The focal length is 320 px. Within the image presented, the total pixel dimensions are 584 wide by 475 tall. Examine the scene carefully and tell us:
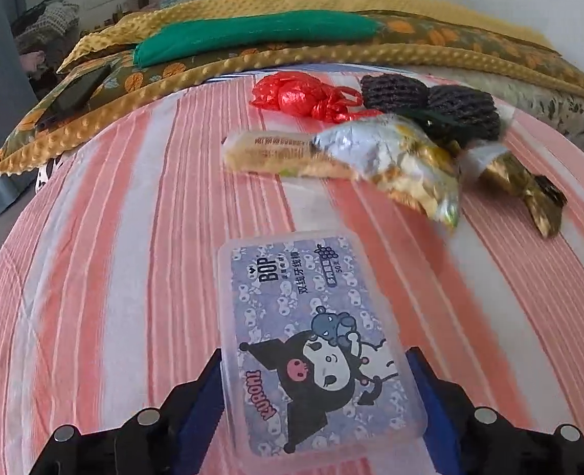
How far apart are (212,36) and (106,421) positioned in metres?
0.412

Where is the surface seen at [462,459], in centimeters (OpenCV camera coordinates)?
(4.0, 5.1, 5.2)

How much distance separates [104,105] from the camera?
1.053ft

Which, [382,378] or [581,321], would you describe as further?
[581,321]

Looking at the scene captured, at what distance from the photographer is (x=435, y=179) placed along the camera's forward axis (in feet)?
0.471

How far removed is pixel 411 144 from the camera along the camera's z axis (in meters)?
0.150

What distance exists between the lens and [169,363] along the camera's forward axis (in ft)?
0.415

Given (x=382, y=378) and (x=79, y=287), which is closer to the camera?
(x=382, y=378)

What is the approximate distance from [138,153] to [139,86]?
158 millimetres

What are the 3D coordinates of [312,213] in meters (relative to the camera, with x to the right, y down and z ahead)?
(0.012, -0.014, 0.185)

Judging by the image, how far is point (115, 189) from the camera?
215mm

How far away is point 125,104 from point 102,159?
131 millimetres

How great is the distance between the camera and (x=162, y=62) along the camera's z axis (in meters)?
0.338

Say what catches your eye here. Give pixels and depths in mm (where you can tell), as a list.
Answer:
- dark phone (82,87): 332 mm
- yellow dotted blanket (217,64): 355 mm
- clear plastic floss-pick box (319,341)
- yellow biscuit pack (278,154): 198 mm
- green cushion (258,34): 351 mm
- gold wrapper (524,187): 171 mm

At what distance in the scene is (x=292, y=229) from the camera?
177 millimetres

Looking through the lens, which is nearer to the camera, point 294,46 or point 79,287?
point 79,287

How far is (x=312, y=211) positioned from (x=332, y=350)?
0.106 meters

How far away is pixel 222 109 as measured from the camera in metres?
0.287
